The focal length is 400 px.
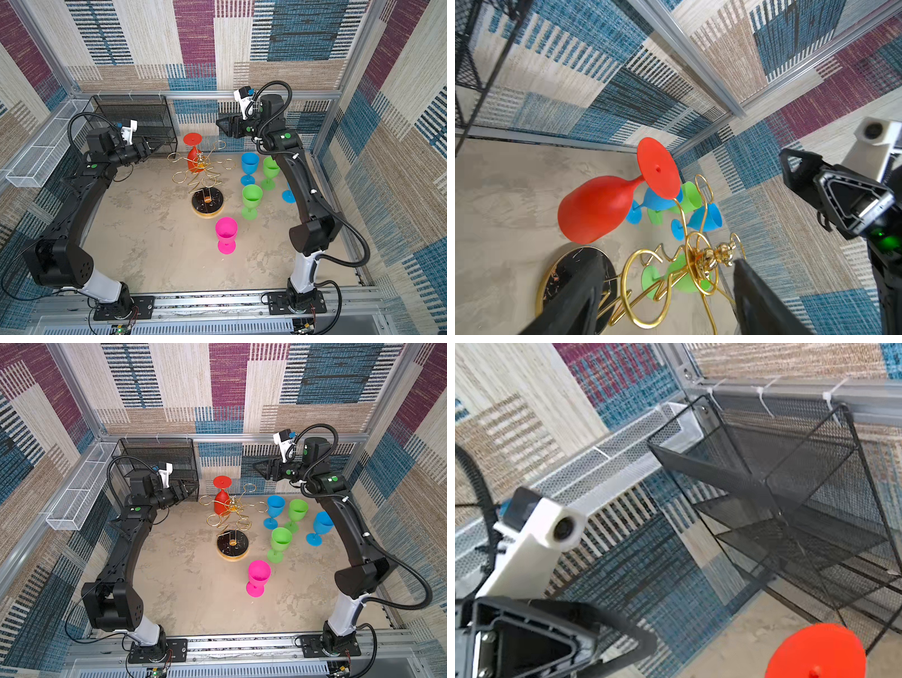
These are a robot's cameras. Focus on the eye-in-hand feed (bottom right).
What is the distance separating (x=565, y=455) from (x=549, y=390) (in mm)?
89

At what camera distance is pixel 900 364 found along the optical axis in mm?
361

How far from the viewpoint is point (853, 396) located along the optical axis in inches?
14.80

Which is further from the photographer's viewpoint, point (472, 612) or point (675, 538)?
point (675, 538)

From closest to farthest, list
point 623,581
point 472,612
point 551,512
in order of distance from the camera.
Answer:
point 472,612 < point 551,512 < point 623,581

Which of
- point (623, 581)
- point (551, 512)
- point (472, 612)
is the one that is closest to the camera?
point (472, 612)

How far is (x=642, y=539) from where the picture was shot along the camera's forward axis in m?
0.80

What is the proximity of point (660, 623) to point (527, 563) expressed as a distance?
52.4 cm

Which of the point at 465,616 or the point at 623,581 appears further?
the point at 623,581

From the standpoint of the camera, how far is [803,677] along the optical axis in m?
0.26

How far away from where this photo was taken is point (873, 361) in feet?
1.27

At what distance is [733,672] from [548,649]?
0.48 metres

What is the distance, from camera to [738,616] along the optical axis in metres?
0.82

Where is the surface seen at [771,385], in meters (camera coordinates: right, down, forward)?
(0.121, -0.149, 0.520)

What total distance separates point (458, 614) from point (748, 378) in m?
0.45

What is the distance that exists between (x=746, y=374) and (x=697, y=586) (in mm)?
421

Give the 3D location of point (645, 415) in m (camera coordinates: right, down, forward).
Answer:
(-0.042, -0.142, 0.730)

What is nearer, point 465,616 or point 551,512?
point 465,616

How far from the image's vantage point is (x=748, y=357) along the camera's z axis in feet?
1.91

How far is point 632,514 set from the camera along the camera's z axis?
78.5 centimetres

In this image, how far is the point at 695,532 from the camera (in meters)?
0.84

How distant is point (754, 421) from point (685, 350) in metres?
0.21

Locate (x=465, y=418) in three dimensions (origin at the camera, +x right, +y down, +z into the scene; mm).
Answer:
(-266, -108, 678)
